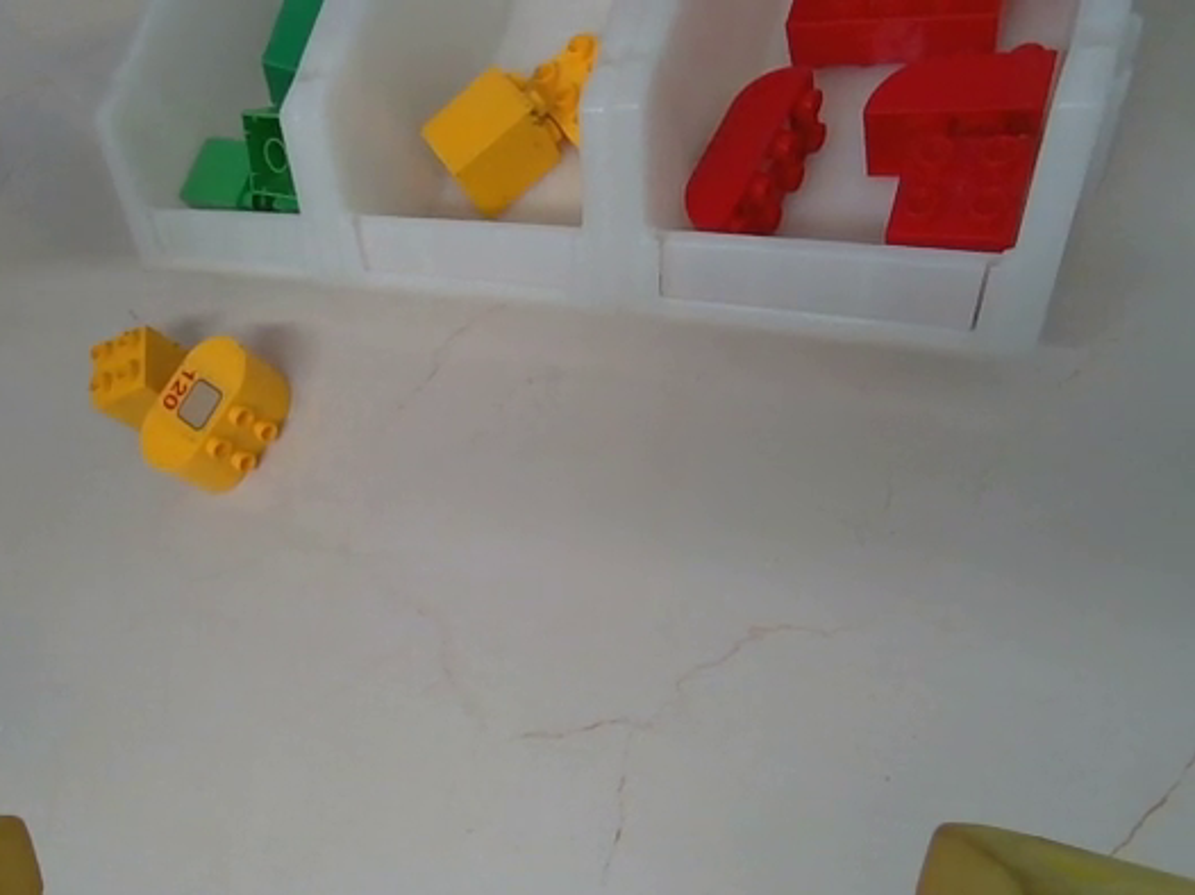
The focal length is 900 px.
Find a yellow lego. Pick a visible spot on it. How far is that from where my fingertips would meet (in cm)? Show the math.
Where the fingertips would meet: at (478, 864), depth ≈ 9.4 cm
Yellow lego: at (221, 414), depth ≈ 36.2 cm
Forward = object depth - fingertip depth = 36.2 - 9.4 = 26.8 cm
Right of the fingertips ≈ -10.0 cm
Down from the fingertips ≈ -8.7 cm
Distance = √(forward² + right² + down²) = √(26.8² + (-10.0)² + (-8.7)²) = 29.9 cm
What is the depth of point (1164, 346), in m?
0.25
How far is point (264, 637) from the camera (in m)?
0.36
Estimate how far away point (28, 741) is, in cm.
40.6
